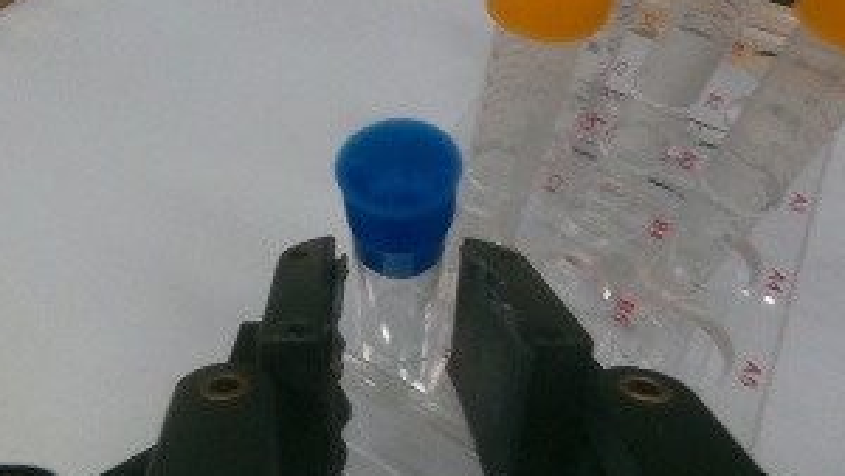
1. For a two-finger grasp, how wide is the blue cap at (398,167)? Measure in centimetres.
1.2 centimetres.
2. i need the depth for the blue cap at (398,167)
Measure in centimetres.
6.9 centimetres.
